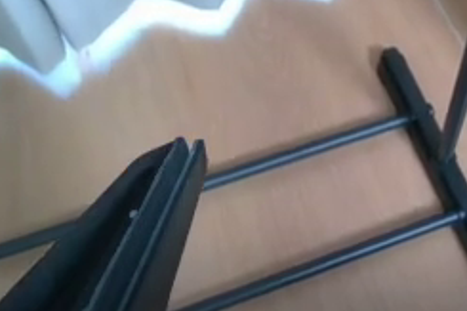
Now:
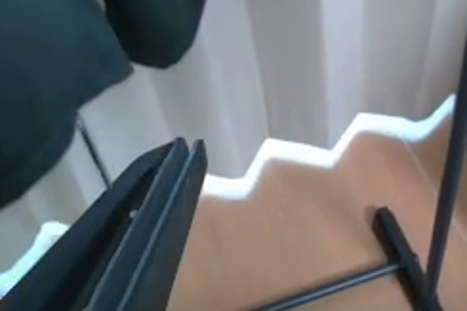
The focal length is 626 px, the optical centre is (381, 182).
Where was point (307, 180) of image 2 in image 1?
[300, 14]
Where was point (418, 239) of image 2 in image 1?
[433, 87]
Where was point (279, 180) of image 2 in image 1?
[265, 14]
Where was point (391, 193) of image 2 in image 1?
[401, 30]
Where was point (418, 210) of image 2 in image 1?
[433, 51]
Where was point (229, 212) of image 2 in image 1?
[203, 52]
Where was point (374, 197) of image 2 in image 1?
[380, 35]
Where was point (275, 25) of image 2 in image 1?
out of view
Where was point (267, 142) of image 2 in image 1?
out of view
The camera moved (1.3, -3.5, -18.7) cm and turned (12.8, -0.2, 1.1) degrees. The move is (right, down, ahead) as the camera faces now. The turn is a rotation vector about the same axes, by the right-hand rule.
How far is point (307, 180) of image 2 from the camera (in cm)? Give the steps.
In image 1: (300, 14)
Lens distortion: small
Without the rotation = (300, 14) rotated by (-12.8, 0.2, -1.1) degrees = (303, 159)
Disparity in y = 159 − 180 = -21 px
Pixels from centre = 159 − 182 = -23 px
Depth = (focal length × move down − pixels from centre × move ahead) / disparity = (626 × (-3.5) − (-23) × (-18.7)) / (-21) = (-2191 − 430.1) / (-21) = -2621.1 / (-21) = 124.8 cm
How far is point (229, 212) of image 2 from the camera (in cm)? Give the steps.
In image 1: (203, 52)
Lens distortion: small
Without the rotation = (203, 52) rotated by (-12.8, 0.2, -1.1) degrees = (208, 197)
Disparity in x = 208 − 229 = -21 px
Pixels from centre = 208 − 381 = -173 px
Depth = (focal length × move right − pixels from centre × move ahead) / disparity = (626 × 1.3 − (-173) × (-18.7)) / (-21) = (813.8 − 3235.1) / (-21) = -2421.3 / (-21) = 115.3 cm
